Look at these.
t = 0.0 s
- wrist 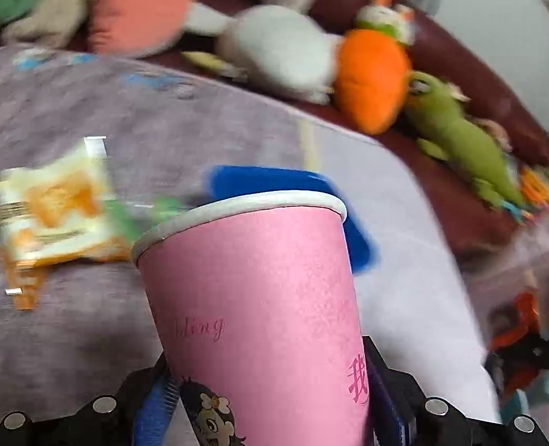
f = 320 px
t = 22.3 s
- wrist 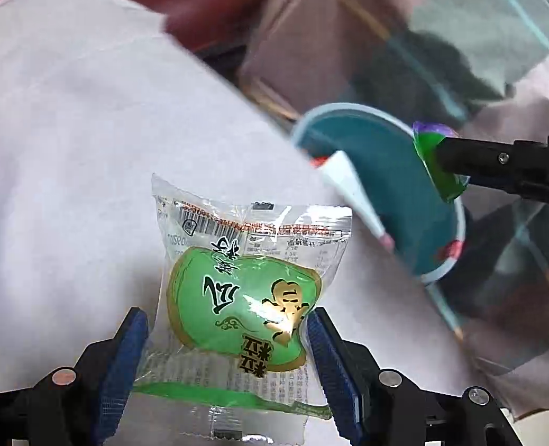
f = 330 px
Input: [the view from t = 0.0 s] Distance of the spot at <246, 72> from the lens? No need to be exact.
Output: 63 cm.
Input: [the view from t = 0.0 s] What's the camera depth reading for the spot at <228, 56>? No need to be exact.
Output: 65 cm.
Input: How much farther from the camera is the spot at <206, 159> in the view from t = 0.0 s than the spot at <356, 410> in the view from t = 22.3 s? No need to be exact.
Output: 31 cm.
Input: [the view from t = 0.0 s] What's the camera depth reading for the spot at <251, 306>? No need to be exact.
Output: 7 cm.
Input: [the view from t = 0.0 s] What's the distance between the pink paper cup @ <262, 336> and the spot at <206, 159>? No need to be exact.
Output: 33 cm.
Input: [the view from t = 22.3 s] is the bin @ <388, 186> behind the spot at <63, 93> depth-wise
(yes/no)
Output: Yes.
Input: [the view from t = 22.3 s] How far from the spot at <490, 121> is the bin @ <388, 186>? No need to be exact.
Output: 19 cm.
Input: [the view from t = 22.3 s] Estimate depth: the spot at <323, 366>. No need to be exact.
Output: 9 cm.
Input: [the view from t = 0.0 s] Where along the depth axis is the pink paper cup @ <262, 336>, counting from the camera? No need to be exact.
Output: 7 cm.
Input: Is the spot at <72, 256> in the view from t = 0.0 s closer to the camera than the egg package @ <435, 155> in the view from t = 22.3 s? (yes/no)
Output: No.
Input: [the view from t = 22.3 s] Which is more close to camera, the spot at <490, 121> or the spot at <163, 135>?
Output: The spot at <163, 135>.
